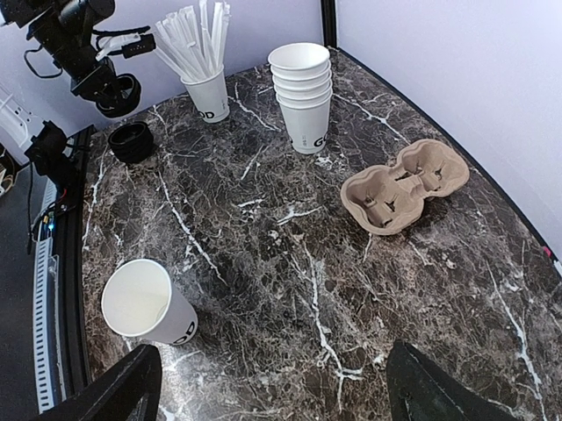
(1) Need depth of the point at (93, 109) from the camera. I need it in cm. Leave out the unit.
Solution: 69.2
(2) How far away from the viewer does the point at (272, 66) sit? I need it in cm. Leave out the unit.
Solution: 39.4
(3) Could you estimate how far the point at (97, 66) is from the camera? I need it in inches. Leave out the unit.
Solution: 13.9
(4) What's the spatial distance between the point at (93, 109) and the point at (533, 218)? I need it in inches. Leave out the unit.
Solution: 40.3
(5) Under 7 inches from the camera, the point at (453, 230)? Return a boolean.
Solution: false
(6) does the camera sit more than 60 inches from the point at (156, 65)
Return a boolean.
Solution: false
